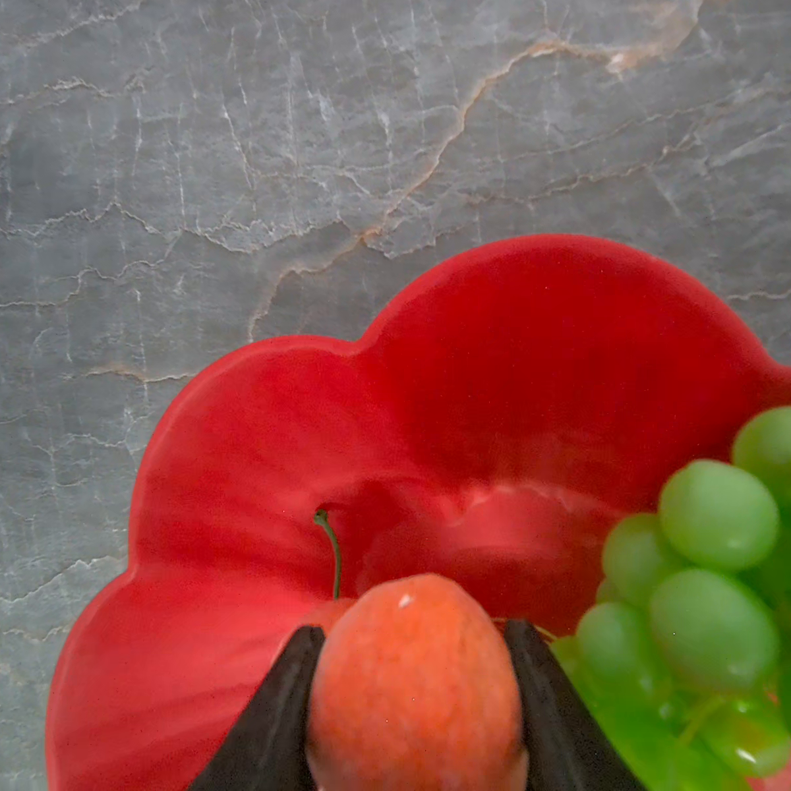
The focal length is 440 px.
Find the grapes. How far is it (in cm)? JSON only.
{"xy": [718, 520], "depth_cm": 7.7}
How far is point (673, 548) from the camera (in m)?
0.08
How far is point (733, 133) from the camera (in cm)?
13.5
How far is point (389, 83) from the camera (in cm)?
16.3
